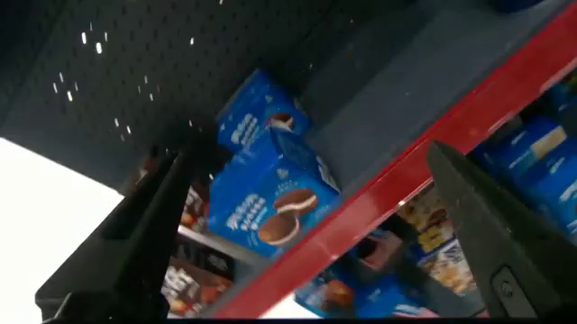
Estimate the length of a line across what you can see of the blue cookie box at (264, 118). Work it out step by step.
Physical span ≈ 11.5 cm
Edge pixels: (234, 152), (287, 93)
Span in the image = sqrt((287 - 234)^2 + (152 - 93)^2) = 79 px
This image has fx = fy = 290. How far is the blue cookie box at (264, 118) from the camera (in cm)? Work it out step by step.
Depth = focal length * physical span / span in the image = 290 * 11.5 / 79 = 42.2 cm
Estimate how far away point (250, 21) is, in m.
0.464
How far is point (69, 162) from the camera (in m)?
0.535
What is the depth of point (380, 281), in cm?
54.7
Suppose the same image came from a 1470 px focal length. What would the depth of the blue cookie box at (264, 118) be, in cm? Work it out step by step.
Depth = focal length * physical span / span in the image = 1470 * 11.5 / 79 = 214.0 cm
